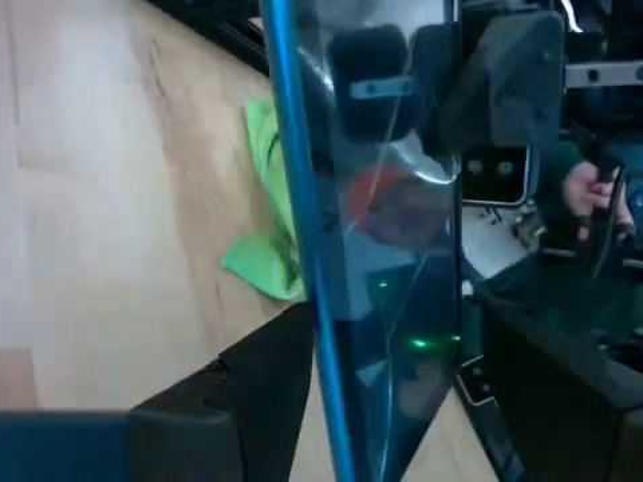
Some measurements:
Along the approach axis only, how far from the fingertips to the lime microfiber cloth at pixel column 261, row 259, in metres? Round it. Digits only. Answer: 0.19
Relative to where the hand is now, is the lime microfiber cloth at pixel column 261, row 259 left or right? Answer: left
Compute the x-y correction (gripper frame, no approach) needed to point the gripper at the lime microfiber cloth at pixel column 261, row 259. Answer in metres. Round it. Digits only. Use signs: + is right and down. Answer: [-0.08, 0.06]
